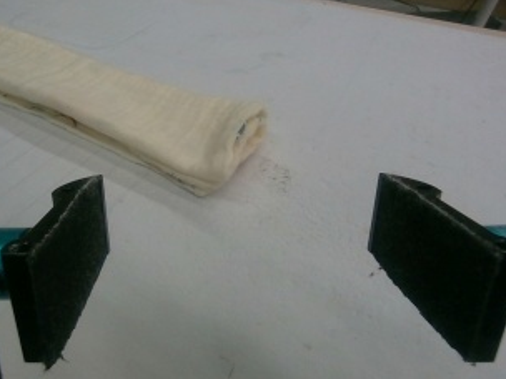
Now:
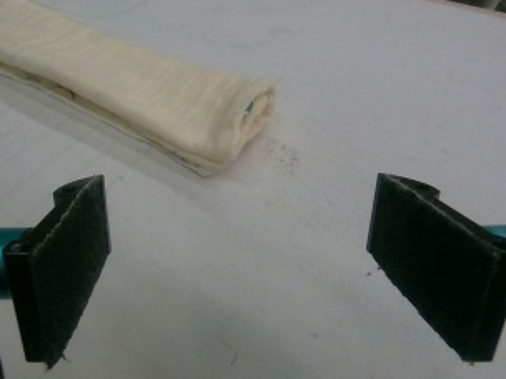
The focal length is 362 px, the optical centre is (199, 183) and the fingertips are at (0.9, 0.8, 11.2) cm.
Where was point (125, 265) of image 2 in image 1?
[124, 282]
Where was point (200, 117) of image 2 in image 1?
[196, 140]
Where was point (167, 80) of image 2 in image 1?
[163, 106]
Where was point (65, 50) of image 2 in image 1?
[67, 80]
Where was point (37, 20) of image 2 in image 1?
[41, 53]
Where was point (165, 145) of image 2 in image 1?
[163, 168]
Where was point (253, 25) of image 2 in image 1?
[246, 50]
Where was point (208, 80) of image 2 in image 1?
[203, 105]
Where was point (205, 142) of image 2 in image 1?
[201, 164]
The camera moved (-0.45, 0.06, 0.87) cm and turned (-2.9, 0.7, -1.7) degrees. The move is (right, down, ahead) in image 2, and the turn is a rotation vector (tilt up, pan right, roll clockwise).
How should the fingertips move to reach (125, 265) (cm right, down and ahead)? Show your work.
In image 1: (124, 282)
Lens distortion: small
Corrected for the turn = (124, 282) rotated by (2.9, -0.7, 1.7) degrees = (118, 260)
Disparity in x = 118 - 125 = -7 px, too small to triangulate
Depth by eye ≈ 15.6 cm
Right of the camera = (x - centre x) * depth / focal length = (125 - 199) * 15.6 / 362 = -3.2 cm
Down from the camera = (y - centre y) * depth / focal length = (265 - 183) * 15.6 / 362 = 3.5 cm
From the fingertips = (right, down, depth) - fingertips = (-3.2, 3.5, 15.6) - (0.9, 0.8, 11.2) = (-4.1, 2.7, 4.4) cm
Between the fingers? no
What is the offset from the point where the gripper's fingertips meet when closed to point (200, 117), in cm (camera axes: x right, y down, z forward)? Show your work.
In image 1: (196, 140)
Lens distortion: small
Corrected for the turn = (196, 140) rotated by (2.9, -0.7, 1.7) degrees = (193, 121)
Disparity in x = 193 - 200 = -7 px, too small to triangulate
Depth by eye ≈ 19.7 cm
Right of the camera = (x - centre x) * depth / focal length = (200 - 199) * 19.7 / 362 = 0.1 cm
Down from the camera = (y - centre y) * depth / focal length = (117 - 183) * 19.7 / 362 = -3.6 cm
From the fingertips = (right, down, depth) - fingertips = (0.1, -3.6, 19.7) - (0.9, 0.8, 11.2) = (-0.8, -4.4, 8.5) cm
Between the fingers? no
